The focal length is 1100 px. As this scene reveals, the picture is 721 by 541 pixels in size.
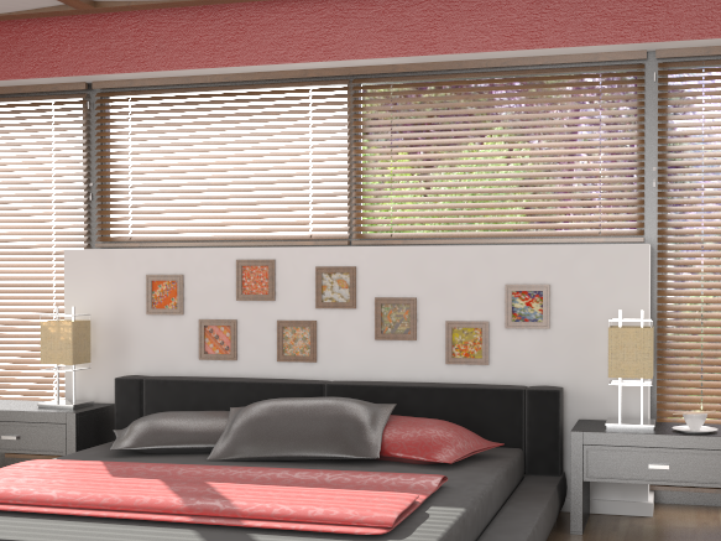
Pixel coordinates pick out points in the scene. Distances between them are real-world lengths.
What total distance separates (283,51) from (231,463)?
212 cm

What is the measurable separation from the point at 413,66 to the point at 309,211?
88 cm

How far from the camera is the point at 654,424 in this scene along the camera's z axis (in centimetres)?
455

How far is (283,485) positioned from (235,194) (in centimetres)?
227

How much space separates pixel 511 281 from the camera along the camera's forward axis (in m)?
4.99

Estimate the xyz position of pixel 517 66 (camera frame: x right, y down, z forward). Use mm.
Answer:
(755, -979, 5299)

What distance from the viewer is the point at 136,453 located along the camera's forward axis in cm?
462

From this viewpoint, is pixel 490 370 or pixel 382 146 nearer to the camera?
pixel 490 370

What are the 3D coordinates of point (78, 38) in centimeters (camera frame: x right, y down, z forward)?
(-146, -120, 572)

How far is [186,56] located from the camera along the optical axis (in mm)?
5552

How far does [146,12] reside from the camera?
561 cm

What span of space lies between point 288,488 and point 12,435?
2151 mm

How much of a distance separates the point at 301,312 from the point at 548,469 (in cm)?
139

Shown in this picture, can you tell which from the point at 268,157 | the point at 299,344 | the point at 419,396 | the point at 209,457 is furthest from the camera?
the point at 268,157

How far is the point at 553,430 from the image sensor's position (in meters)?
4.75

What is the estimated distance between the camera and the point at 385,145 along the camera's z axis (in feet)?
17.8

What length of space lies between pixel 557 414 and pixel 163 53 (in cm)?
266

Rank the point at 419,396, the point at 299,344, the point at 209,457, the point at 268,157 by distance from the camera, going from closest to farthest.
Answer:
1. the point at 209,457
2. the point at 419,396
3. the point at 299,344
4. the point at 268,157

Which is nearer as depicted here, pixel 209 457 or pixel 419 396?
pixel 209 457

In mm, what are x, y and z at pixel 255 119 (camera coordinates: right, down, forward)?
(-539, -773, 5649)

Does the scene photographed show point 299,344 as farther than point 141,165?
No

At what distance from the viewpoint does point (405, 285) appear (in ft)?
16.8

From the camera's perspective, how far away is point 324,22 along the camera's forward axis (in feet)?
17.5
